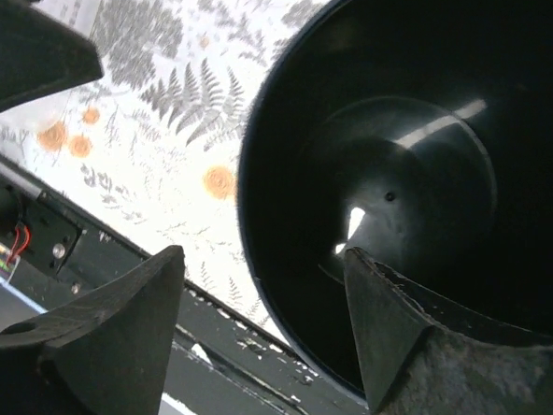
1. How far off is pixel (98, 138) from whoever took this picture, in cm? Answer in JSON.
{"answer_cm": 47}
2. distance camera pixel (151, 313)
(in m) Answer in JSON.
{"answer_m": 0.11}
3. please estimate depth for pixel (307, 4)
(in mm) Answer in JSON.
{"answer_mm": 443}
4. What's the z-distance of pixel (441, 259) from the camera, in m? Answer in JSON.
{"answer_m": 0.42}
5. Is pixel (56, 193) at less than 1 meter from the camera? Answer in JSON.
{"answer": true}
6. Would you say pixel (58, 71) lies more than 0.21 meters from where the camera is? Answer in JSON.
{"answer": false}
